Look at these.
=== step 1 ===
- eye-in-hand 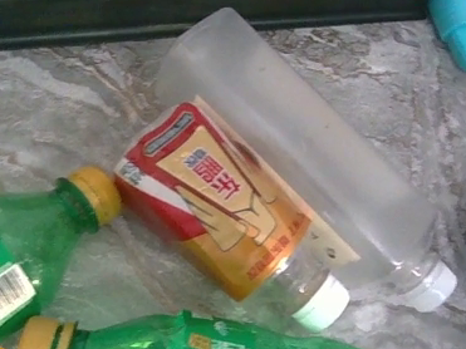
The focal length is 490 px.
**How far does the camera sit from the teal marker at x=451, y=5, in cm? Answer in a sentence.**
The photo places the teal marker at x=451, y=5 at a depth of 39.2 cm.

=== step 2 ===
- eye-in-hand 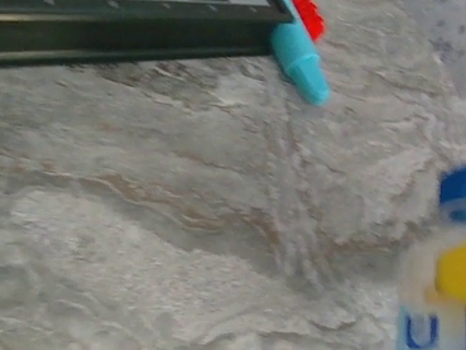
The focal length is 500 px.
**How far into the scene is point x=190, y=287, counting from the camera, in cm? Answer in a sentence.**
The distance from the camera to point x=190, y=287 comes out to 28.8 cm.

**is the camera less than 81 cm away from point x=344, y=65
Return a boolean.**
True

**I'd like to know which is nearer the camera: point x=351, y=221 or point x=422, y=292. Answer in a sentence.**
Of point x=351, y=221 and point x=422, y=292, the camera is closer to point x=422, y=292.

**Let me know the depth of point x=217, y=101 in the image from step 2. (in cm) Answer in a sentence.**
The z-distance from the camera to point x=217, y=101 in the image from step 2 is 38.3 cm.

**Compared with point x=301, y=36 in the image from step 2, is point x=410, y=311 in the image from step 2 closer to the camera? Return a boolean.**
True

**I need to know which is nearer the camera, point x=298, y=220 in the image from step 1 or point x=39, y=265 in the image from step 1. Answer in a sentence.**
Of the two, point x=298, y=220 in the image from step 1 and point x=39, y=265 in the image from step 1, the one nearest the camera is point x=39, y=265 in the image from step 1.

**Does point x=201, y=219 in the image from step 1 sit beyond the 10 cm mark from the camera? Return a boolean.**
True

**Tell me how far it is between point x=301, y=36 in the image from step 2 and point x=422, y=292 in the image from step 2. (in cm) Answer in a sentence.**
The distance of point x=301, y=36 in the image from step 2 from point x=422, y=292 in the image from step 2 is about 29.7 cm.

